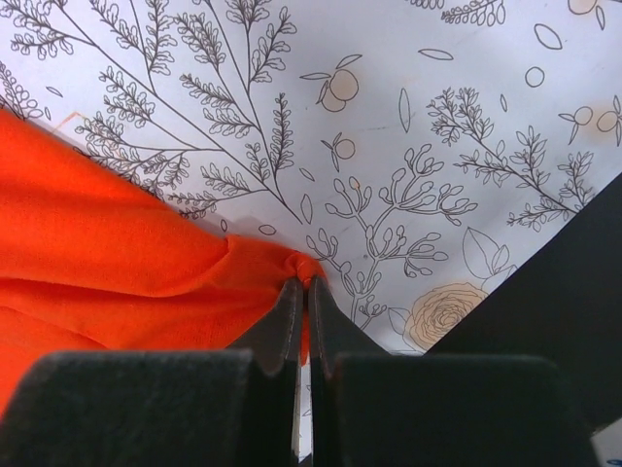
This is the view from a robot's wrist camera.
Q1. How far is the cloth at pixel [146, 263] from where the picture was taken (millimetres)? Leave out the unit.
A1. 140

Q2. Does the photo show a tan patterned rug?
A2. nope

